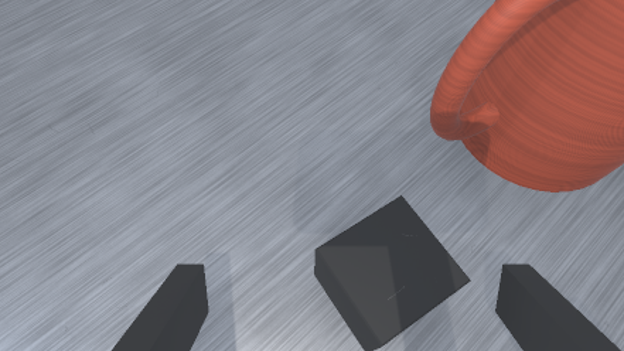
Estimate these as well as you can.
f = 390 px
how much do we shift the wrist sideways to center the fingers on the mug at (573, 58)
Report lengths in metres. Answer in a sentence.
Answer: In the left-right direction, the mug at (573, 58) is displaced from the claw by 0.07 metres to the right.
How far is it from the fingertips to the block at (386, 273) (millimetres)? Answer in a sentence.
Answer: Distance from the claw tips to the block at (386, 273) is estimated at 18 millimetres.
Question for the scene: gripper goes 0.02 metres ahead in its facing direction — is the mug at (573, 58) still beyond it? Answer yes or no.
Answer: no
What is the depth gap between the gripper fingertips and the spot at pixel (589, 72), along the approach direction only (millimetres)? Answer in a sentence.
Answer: The fingertips would come level with the spot at pixel (589, 72) after a forward move of 6 millimetres.
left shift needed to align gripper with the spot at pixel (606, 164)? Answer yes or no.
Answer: no
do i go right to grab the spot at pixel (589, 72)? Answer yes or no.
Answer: yes
